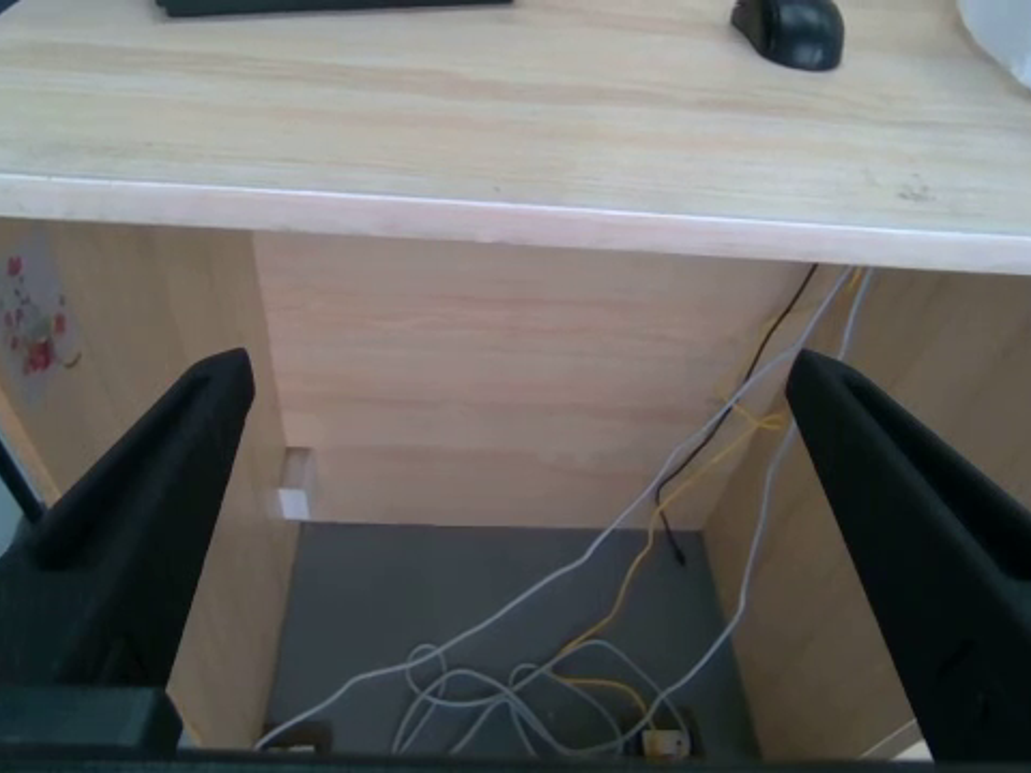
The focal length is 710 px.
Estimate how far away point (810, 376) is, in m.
0.13
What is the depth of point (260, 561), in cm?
97.3
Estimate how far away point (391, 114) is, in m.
0.33
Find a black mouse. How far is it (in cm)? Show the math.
Position in the image: (797, 31)
Edge pixels: (746, 35), (843, 35)
Size in the image = 843 - 746 = 97 px
True size ≈ 5.4 cm
Depth = focal length · true size / size in the image = 710 · 5.4 / 97 = 39.5 cm
